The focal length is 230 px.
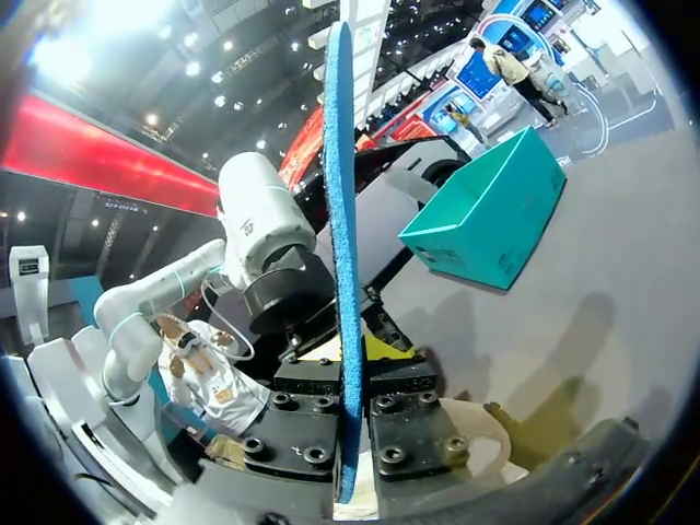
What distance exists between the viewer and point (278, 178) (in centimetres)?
30.4

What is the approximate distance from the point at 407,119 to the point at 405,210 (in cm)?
583.4

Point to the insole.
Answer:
(340, 273)

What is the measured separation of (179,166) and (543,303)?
6.685 m

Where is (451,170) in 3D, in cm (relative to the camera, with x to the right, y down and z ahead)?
(122.6, -105.4, 265.7)

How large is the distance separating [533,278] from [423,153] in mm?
2745

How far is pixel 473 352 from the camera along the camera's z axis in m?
0.280

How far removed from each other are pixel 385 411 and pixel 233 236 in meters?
0.264

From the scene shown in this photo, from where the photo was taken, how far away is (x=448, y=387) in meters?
0.261

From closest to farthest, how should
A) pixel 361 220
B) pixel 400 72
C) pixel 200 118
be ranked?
pixel 361 220 → pixel 200 118 → pixel 400 72

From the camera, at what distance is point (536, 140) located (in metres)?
0.306

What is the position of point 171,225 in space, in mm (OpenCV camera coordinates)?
(-5621, -816, 5427)

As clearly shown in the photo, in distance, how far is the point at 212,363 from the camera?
3.310ft

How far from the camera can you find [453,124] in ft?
20.969

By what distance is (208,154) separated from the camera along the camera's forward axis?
4.943 metres

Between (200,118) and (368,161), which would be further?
(200,118)

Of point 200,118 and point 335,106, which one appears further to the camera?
point 200,118

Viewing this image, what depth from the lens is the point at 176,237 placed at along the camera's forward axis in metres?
5.851
